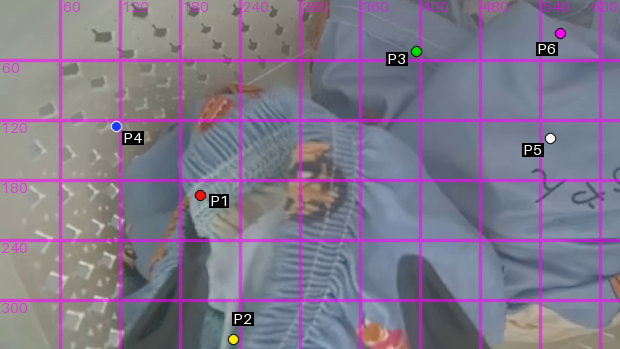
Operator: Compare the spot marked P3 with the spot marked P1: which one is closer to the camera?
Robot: The spot marked P1 is nearer the lens.
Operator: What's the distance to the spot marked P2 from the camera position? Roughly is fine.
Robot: Looks like 12cm.
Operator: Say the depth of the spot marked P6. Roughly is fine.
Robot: Close to 16cm.
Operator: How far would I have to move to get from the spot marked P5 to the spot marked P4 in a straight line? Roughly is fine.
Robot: Around 14cm, point to point.
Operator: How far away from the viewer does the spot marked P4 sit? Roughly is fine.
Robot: Looks like 15cm.
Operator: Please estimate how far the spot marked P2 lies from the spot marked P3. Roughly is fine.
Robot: I'd say 12cm.
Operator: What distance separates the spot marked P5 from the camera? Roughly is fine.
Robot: Close to 15cm.
